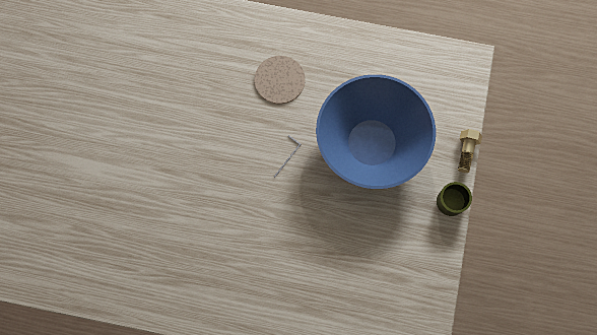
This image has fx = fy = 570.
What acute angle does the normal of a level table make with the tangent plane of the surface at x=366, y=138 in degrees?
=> 90
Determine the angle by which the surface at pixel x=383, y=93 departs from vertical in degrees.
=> 39
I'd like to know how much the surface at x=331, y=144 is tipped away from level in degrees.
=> 51
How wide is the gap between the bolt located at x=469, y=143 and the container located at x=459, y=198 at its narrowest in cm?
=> 2.7
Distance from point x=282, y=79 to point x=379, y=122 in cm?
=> 18.0
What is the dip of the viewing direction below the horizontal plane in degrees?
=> 74
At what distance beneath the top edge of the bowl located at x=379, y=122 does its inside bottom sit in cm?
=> 6.1
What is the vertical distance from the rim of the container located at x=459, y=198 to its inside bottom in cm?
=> 2.8
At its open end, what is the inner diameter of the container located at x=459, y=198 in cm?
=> 4.3
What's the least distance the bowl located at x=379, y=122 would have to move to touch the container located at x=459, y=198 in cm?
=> 5.2
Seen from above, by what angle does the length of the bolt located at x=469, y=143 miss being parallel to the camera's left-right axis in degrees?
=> 75
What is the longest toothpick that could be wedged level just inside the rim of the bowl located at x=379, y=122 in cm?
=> 17.9
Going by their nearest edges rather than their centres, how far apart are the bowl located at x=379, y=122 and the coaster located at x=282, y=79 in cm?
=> 8.0
